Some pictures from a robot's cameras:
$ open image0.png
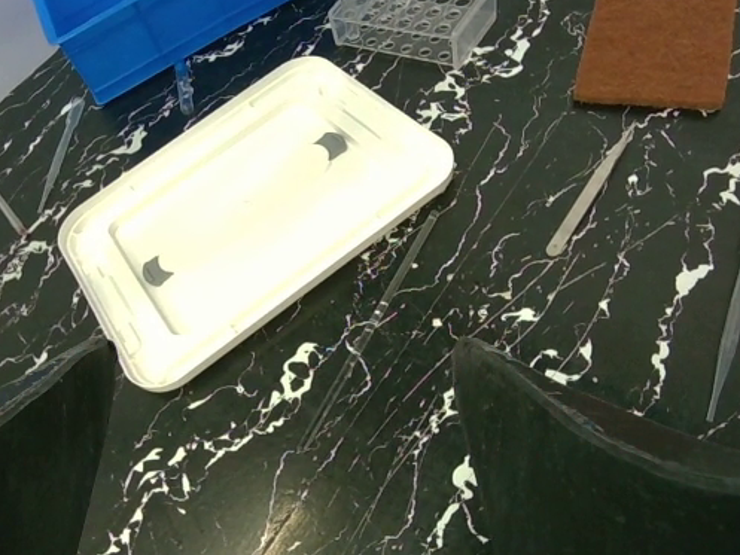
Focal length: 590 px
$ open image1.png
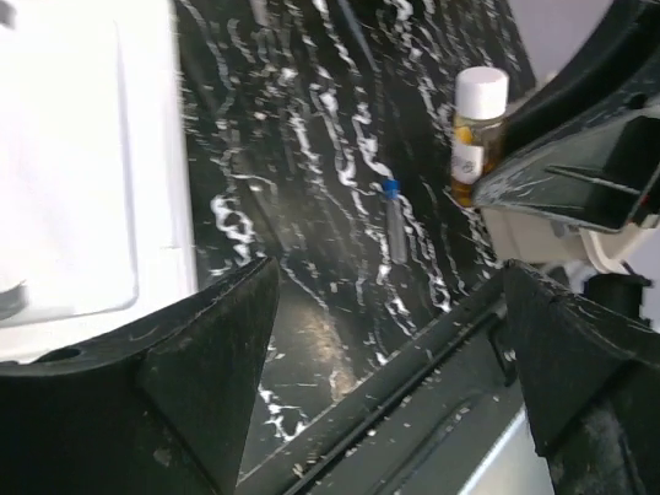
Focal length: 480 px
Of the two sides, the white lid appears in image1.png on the right.
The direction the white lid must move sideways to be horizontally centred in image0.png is right.
